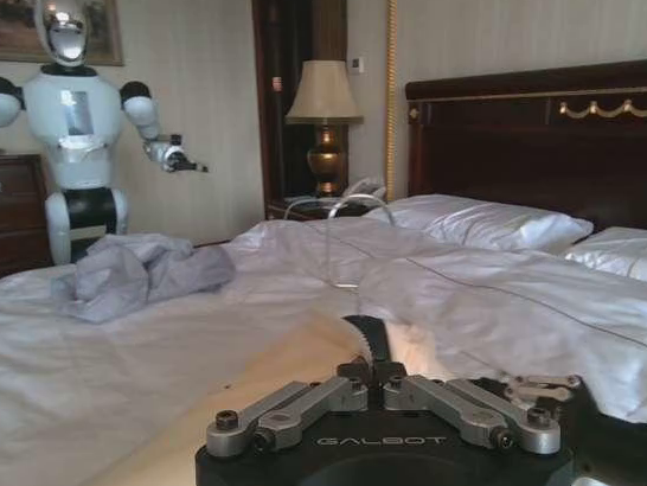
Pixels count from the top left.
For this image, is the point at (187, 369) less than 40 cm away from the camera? No
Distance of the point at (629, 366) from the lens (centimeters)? 71.1 cm
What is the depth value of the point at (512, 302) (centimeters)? 92.5 cm
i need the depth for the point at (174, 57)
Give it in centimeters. 338.9 cm
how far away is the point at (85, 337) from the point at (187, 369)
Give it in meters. 0.292 m
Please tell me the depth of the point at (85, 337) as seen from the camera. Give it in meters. 0.977 m
